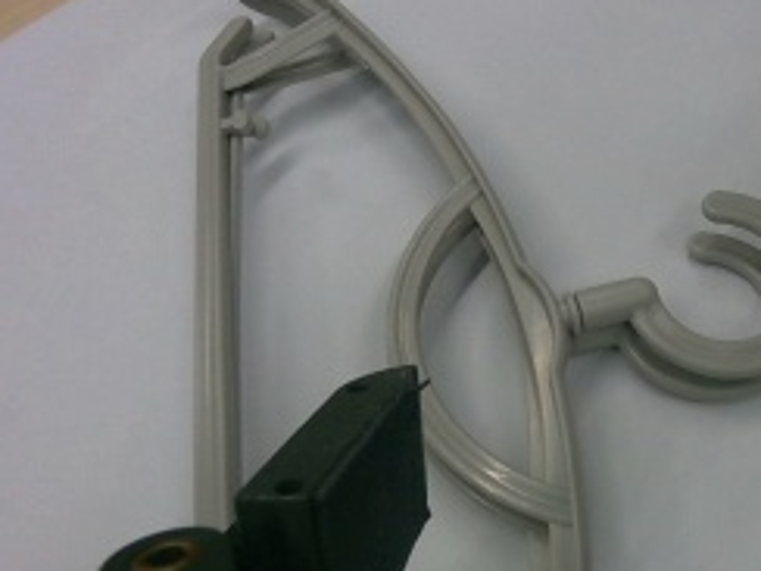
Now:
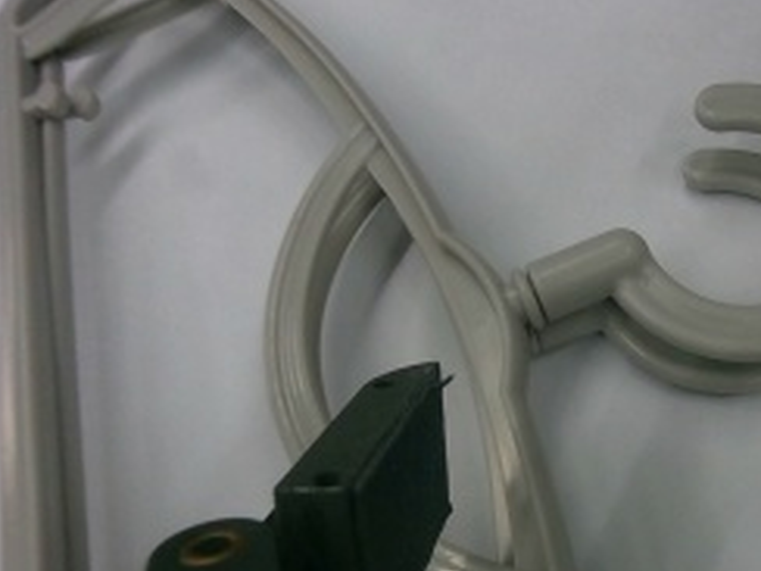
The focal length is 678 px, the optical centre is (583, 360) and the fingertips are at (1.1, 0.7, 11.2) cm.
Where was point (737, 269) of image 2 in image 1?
[717, 318]
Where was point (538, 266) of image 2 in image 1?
[582, 293]
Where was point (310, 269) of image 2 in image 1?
[422, 275]
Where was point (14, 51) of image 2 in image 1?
[216, 83]
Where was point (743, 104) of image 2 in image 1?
[736, 207]
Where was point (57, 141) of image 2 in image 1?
[238, 153]
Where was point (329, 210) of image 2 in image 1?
[439, 235]
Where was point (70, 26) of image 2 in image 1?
[262, 70]
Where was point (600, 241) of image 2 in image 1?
[625, 283]
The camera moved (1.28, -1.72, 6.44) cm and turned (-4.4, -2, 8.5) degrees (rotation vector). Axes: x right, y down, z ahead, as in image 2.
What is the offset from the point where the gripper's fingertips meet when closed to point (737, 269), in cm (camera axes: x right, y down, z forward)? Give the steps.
Match in image 1: (717, 318)
Lens distortion: small
Corrected for the turn = (717, 318) rotated by (4.4, 2, -8.5) degrees = (731, 244)
Parallax in y = 244 − 269 = -25 px
Pixels from centre = 244 − 360 = -116 px
Depth = (focal length × move down − pixels from centre × move ahead) ÷ parallax = (678 × (-1.72) − (-116) × 6.44) ÷ (-25) = (-1166.16 − (-747.04)) ÷ (-25) = -419.12 ÷ (-25) = 16.8 cm
Right of the camera = (x − centre x) × depth ÷ focal length = (737 − 583) × 16.8 ÷ 678 = 3.8 cm
Down from the camera = (y − centre y) × depth ÷ focal length = (269 − 360) × 16.8 ÷ 678 = -2.3 cm
Offset = (right, down, depth) − fingertips = (3.8, -2.3, 16.8) − (1.1, 0.7, 11.2) = (2.7, -3.0, 5.6) cm
Between the fingers? no
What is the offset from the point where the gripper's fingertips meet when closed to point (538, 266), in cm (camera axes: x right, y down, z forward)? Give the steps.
Match in image 1: (582, 293)
Lens distortion: small
Corrected for the turn = (582, 293) rotated by (4.4, 2, -8.5) degrees = (592, 239)
Parallax in x = 592 − 538 = 54 px
Pixels from centre = 592 − 583 = 9 px
Depth = (focal length × move right − pixels from centre × move ahead) ÷ parallax = (678 × 1.28 − 9 × 6.44) ÷ 54 = (867.84 − 57.96) ÷ 54 = 809.88 ÷ 54 = 15.0 cm
Right of the camera = (x − centre x) × depth ÷ focal length = (538 − 583) × 15.0 ÷ 678 = -1.0 cm
Down from the camera = (y − centre y) × depth ÷ focal length = (266 − 360) × 15.0 ÷ 678 = -2.1 cm
Offset = (right, down, depth) − fingertips = (-1.0, -2.1, 15.0) − (1.1, 0.7, 11.2) = (-2.1, -2.8, 3.8) cm
Between the fingers? no
